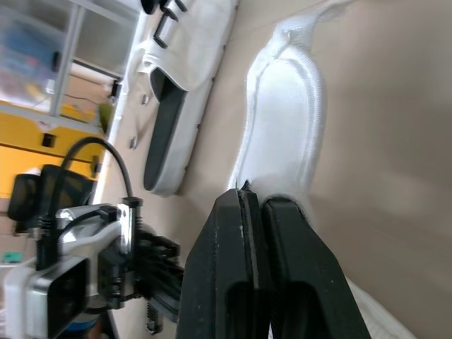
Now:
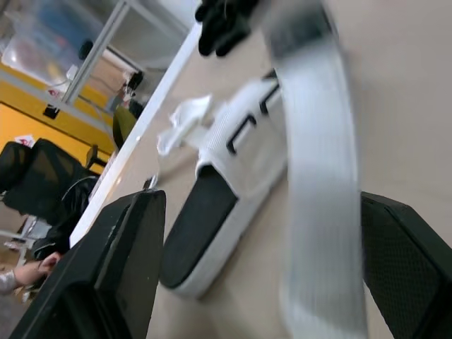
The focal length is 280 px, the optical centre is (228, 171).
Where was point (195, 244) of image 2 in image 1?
[161, 143]
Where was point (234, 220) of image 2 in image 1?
[186, 112]
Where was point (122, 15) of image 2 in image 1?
[80, 19]
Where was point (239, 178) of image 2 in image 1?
[179, 71]
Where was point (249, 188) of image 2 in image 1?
[191, 80]
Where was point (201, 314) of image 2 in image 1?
[181, 200]
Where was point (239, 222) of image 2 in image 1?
[191, 112]
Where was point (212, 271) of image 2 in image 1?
[180, 160]
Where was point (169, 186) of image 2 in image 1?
[146, 132]
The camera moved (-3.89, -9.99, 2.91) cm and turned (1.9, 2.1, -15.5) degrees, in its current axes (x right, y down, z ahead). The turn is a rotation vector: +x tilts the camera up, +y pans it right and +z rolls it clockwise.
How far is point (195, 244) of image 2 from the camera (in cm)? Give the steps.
Same point in image 1: (161, 143)
Lens distortion: small
Corrected for the turn = (161, 143) rotated by (-1.9, -2.1, 15.5) degrees = (159, 134)
Disparity in y = 134 - 244 = -110 px
Pixels from centre = 134 - 171 = -37 px
Depth = (focal length * move down - pixels from centre * move ahead) / disparity = (280 * (-9.99) - (-37) * 2.91) / (-110) = (-2797.2 - (-107.67)) / (-110) = -2689.53 / (-110) = 24.5 cm
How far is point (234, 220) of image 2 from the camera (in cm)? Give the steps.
Same point in image 1: (186, 112)
Lens distortion: small
Corrected for the turn = (186, 112) rotated by (-1.9, -2.1, 15.5) degrees = (192, 111)
Disparity in y = 111 - 220 = -109 px
Pixels from centre = 111 - 171 = -60 px
Depth = (focal length * move down - pixels from centre * move ahead) / disparity = (280 * (-9.99) - (-60) * 2.91) / (-109) = (-2797.2 - (-174.6)) / (-109) = -2622.6 / (-109) = 24.1 cm
